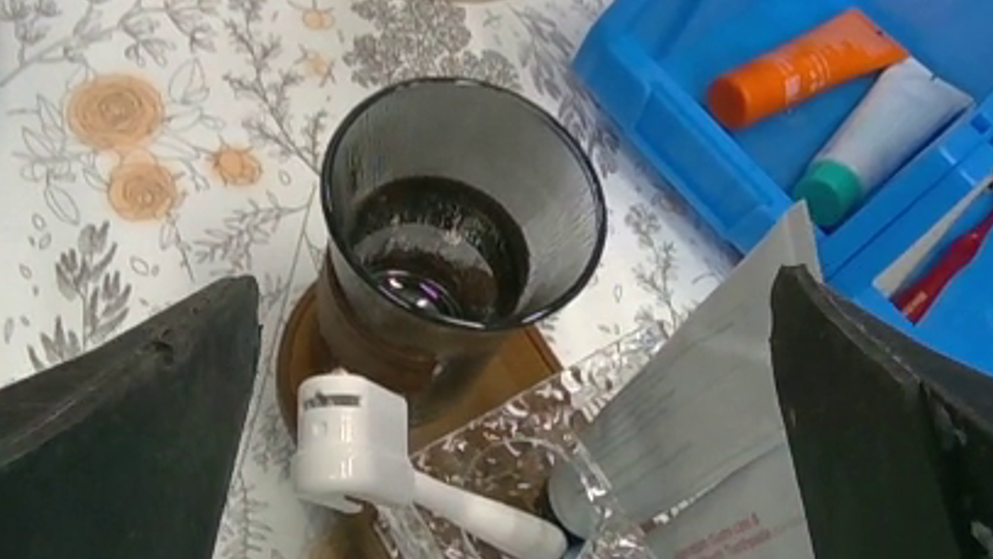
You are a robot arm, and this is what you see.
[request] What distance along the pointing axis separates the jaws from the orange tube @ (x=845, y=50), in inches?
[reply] about 12.2 inches
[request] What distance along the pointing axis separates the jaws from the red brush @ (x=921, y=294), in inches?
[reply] about 6.8 inches
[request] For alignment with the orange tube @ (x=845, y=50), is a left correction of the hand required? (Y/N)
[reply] N
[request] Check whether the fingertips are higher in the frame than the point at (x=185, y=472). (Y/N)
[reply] Y
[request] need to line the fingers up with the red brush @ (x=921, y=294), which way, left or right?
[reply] right
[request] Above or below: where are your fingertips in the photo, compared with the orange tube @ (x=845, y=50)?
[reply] below
